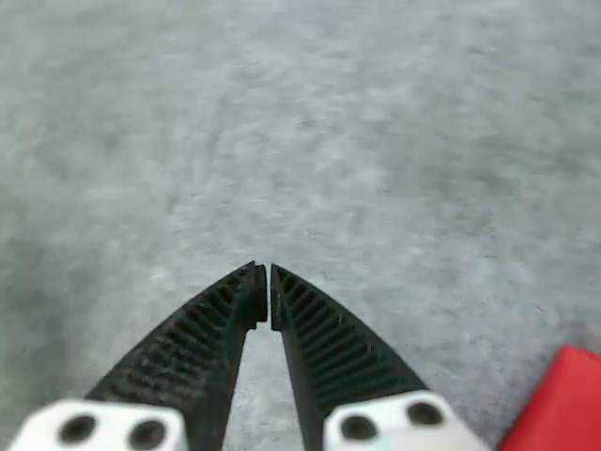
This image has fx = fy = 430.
What's the depth of the surface at (104, 159) in this frame?
=> 21.2 cm.
What distance separates the surface at (574, 26) from the surface at (459, 393)?
=> 16.9 cm.
Of the surface at (300, 330) and the surface at (553, 124), which lies nearer to the camera?
=> The surface at (300, 330).
What's the depth of the surface at (459, 393) in this frame?
=> 20.3 cm.
How much distance separates the camera from the surface at (574, 26)?
=> 17.8 cm.
how far the surface at (300, 330) from the surface at (510, 355)
=> 14.0 cm.
Is the surface at (510, 355) less than 8 cm out from the lens? (yes/no)
=> No.
